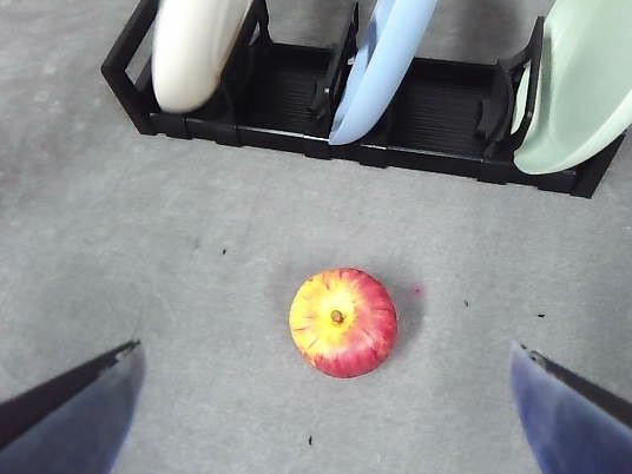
approach-axis distance from the gripper tips to the apple seen at (343, 322):
182 millimetres
the apple seen at (343, 322) offset from gripper (L/R):
Right by 3 millimetres
